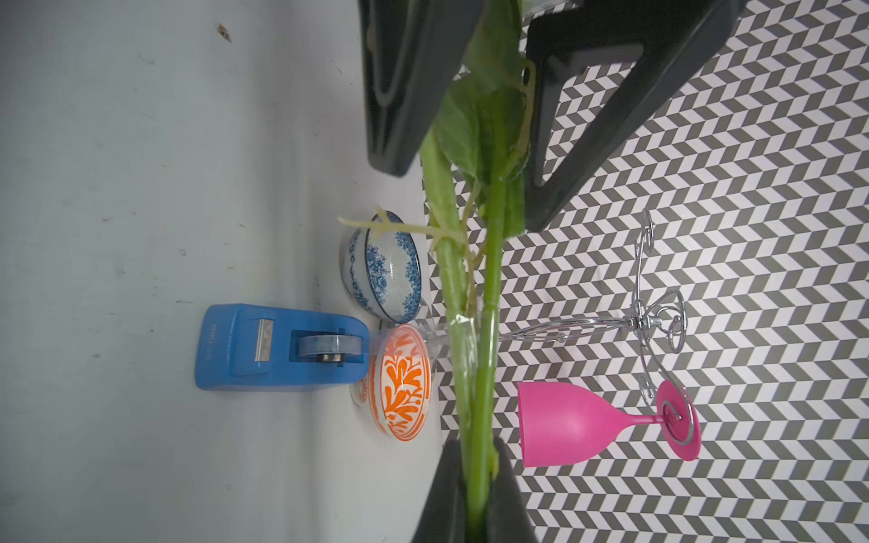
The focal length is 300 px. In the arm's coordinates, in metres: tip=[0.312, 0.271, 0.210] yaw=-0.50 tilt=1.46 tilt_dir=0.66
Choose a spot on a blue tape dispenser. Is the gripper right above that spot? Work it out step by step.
Blue tape dispenser: at (263, 347)
Where the gripper would land: (53, 479)
Offset right in the picture ≈ 0.042 m
Offset up in the picture ≈ 0.077 m
Picture right, in the arm's axes = (cos(yaw), sin(yaw)) = (cos(-0.50), sin(-0.50)) = (0.878, -0.479)
Picture up, in the arm's axes = (-sin(yaw), cos(yaw)) = (0.479, 0.878)
Move = offset right · picture right + offset up · picture up = 0.042 · (0.878, -0.479) + 0.077 · (0.479, 0.878) = (0.074, 0.047) m
Target = tip + move = (0.312, 0.271) + (0.074, 0.047) = (0.386, 0.318) m
Distance to move = √(0.074² + 0.047²) = 0.088 m
Lined up (within 0.02 m)? 0.088 ≥ 0.02, so no
